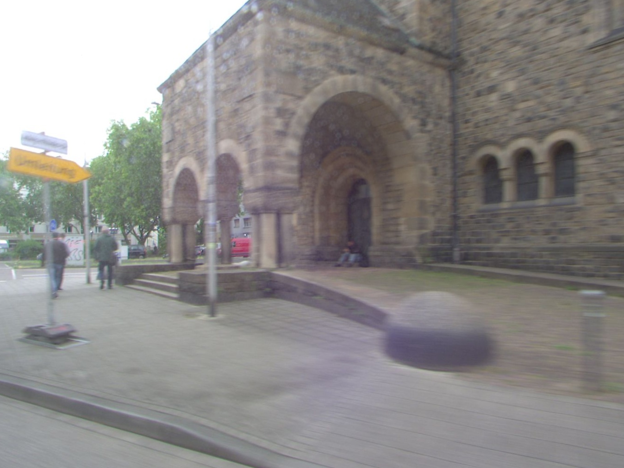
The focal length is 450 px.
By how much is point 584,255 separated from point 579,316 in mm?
5104

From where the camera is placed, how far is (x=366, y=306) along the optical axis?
23.7 feet

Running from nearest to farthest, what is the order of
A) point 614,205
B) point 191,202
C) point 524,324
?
point 524,324 → point 614,205 → point 191,202

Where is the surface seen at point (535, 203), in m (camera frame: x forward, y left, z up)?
(13.07, -6.18, 0.79)

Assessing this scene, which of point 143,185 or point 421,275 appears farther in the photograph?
point 143,185

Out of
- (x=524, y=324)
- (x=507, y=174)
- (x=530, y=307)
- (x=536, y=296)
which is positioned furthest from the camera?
(x=507, y=174)

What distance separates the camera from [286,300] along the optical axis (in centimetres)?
987

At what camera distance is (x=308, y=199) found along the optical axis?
59.9 ft

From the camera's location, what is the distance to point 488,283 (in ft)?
36.3

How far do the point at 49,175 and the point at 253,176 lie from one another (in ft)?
17.0

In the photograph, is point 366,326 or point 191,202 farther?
point 191,202

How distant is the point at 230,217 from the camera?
13.6 meters

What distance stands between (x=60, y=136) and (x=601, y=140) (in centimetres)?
1192

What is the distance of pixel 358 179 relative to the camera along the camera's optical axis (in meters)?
17.2

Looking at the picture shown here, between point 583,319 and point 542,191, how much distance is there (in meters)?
6.41

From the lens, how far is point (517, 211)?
13268 millimetres

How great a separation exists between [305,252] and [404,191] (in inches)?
212

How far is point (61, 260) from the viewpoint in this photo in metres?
11.7

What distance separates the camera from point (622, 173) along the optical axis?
11.2 m

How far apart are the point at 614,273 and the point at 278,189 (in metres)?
8.22

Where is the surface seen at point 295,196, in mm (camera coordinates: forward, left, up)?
(11004, 410, 855)

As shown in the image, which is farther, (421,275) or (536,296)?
(421,275)

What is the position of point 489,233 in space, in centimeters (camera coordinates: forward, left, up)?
(1387, -527, 1)
